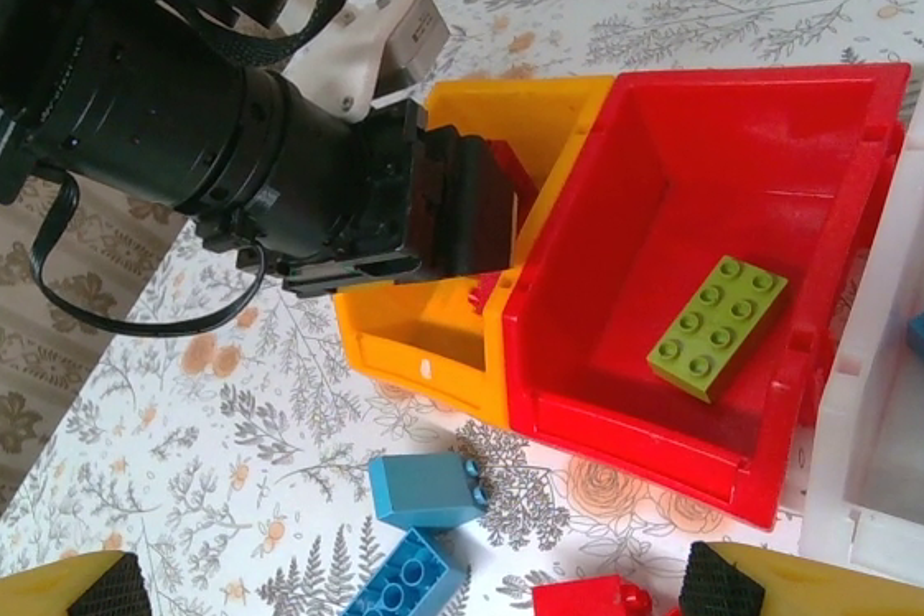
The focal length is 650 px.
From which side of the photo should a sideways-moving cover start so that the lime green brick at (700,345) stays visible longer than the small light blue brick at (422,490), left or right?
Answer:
left
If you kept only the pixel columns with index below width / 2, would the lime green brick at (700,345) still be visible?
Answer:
no
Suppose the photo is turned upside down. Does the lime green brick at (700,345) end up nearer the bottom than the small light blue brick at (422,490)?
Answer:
yes
